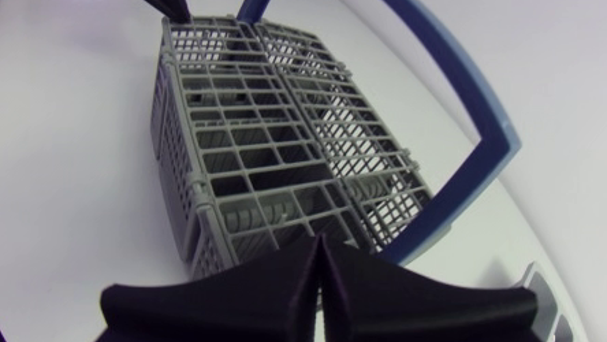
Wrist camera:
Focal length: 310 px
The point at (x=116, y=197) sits 225 millimetres from the camera.
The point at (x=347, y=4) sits 812 millimetres from the camera.
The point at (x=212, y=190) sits 124 millimetres from the camera.
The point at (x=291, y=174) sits 159 millimetres from the camera.
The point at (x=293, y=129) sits 171 millimetres from the camera.
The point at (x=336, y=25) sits 663 millimetres from the camera.
